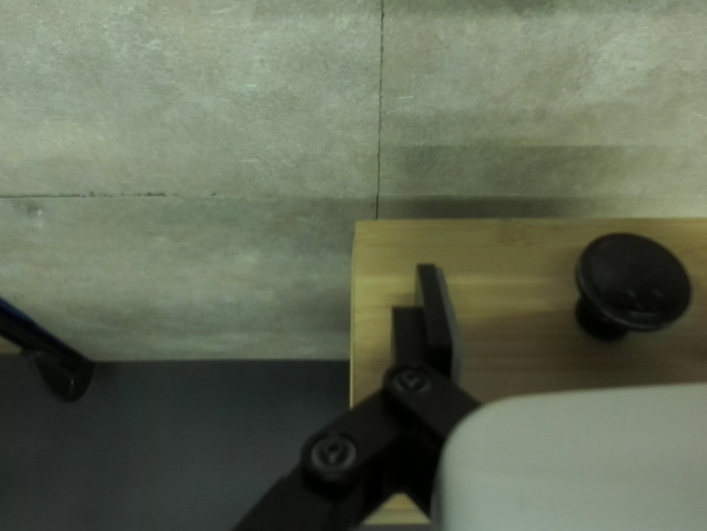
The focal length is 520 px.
distance from camera to pixel (453, 509)?
roughly 6.8 centimetres
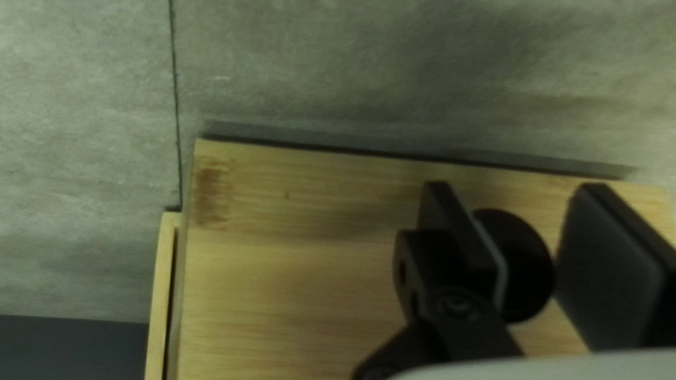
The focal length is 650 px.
distance from camera to the round knob at (529, 265)?
roughly 16.7 centimetres
